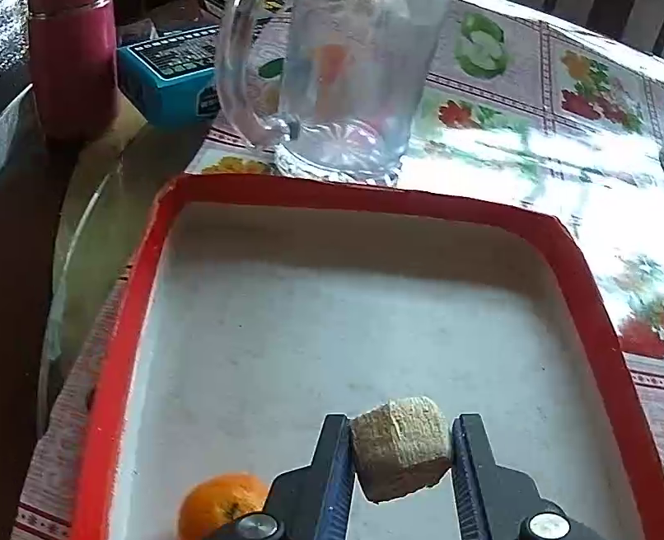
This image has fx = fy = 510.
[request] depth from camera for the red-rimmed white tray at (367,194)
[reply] The camera sees the red-rimmed white tray at (367,194) at a depth of 9.5 inches.
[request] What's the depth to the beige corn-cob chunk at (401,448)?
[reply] Measured from the camera, the beige corn-cob chunk at (401,448) is 4.1 inches away.
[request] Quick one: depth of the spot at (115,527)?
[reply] In this image, the depth of the spot at (115,527) is roughly 5.6 inches.
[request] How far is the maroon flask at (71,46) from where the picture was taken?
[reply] The distance from the camera to the maroon flask at (71,46) is 11.5 inches.
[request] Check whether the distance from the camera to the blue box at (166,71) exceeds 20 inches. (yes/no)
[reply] no
